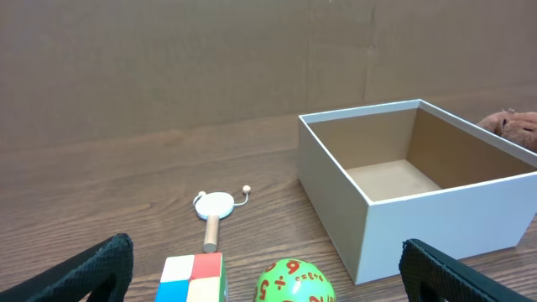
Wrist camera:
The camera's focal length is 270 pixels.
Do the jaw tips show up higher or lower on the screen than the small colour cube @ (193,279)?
Higher.
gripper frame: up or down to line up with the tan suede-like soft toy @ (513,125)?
Down.
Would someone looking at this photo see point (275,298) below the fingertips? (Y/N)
Y.
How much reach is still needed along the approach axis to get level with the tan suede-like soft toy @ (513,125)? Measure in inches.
9.4 inches.
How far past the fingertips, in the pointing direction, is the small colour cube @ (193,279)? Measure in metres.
0.082 metres.
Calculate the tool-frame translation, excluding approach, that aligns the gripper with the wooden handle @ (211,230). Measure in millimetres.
66 millimetres to the left, 147 millimetres down.
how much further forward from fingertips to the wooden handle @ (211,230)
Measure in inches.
6.7 inches.
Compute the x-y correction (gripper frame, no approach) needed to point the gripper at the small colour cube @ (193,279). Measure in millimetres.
62 millimetres to the left, 119 millimetres down.
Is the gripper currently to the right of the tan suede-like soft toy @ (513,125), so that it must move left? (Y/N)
N.
